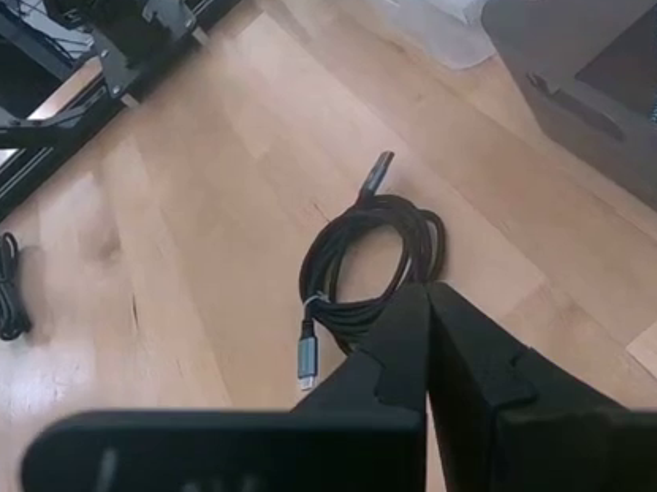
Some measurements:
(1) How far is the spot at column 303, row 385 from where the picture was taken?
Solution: about 29.3 centimeters
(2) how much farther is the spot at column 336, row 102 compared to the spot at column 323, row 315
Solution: about 10.5 centimeters
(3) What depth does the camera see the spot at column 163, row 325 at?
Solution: about 38.6 centimeters
